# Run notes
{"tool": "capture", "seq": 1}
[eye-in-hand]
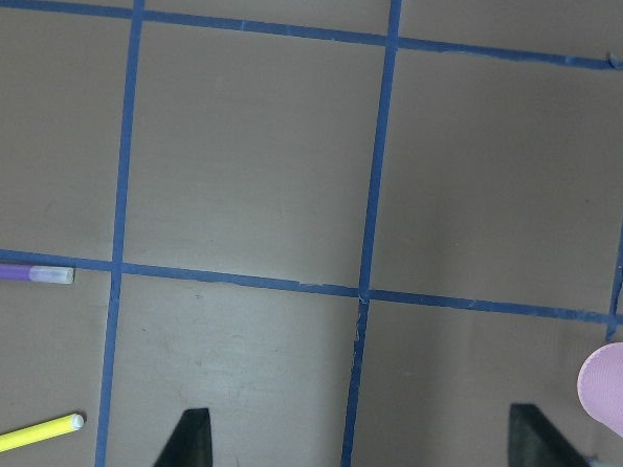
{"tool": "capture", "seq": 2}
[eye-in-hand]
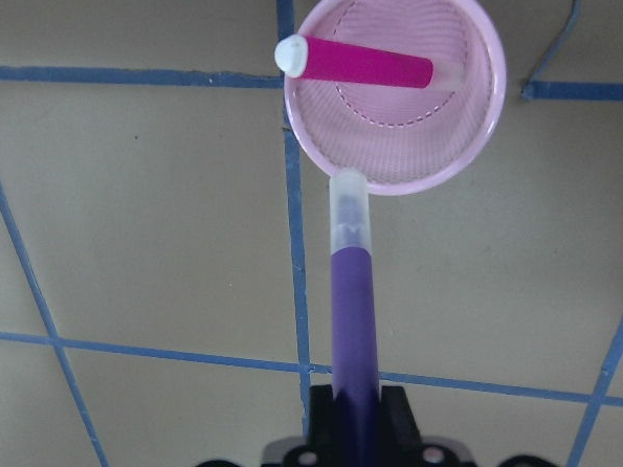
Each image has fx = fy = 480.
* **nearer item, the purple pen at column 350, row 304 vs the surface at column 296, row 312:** the purple pen at column 350, row 304
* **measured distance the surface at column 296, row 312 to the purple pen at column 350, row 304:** 0.22 m
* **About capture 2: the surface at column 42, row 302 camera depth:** 0.43 m
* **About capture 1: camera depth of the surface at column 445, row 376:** 0.47 m
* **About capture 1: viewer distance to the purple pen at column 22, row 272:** 0.47 m
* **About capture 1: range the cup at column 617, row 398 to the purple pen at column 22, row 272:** 0.56 m
